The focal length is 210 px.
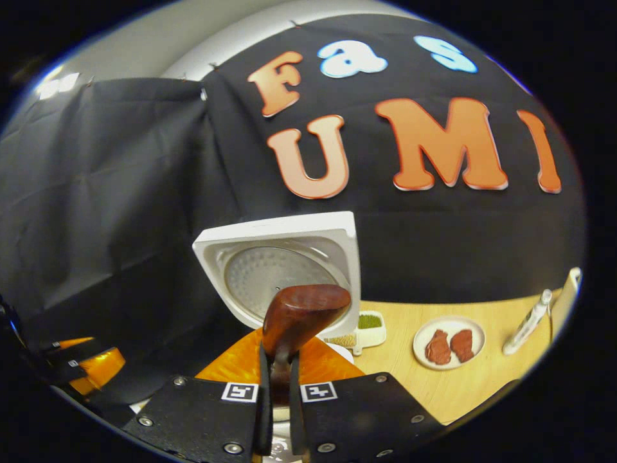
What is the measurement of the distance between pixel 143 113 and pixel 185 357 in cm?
139.3

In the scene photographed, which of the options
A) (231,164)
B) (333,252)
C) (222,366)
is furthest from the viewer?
(231,164)

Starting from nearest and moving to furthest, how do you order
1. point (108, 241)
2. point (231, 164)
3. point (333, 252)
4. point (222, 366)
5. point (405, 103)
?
point (222, 366) → point (333, 252) → point (405, 103) → point (108, 241) → point (231, 164)

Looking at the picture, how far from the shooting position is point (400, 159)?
1.682ft

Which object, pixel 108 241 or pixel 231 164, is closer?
pixel 108 241

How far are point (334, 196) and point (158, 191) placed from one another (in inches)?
27.22

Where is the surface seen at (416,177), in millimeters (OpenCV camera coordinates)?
(310, -170, 509)

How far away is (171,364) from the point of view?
0.639m

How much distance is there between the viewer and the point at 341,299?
0.260ft

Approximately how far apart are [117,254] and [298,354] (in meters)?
0.863

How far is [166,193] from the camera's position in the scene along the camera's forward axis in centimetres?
69.4

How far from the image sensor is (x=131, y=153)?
0.542m

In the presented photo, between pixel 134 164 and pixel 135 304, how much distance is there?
68.3 cm

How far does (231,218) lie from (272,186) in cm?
29.0

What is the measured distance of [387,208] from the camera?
584mm

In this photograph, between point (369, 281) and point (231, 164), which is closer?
point (369, 281)

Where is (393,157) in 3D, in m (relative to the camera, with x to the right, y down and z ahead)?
(0.251, -0.236, 0.522)

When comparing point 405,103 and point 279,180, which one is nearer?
point 405,103

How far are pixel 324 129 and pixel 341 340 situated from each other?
0.686 metres

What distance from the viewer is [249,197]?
85.9 cm

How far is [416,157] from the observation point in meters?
0.487

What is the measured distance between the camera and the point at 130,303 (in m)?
0.572

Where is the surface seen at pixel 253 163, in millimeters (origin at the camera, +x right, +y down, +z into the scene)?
(-216, -320, 778)
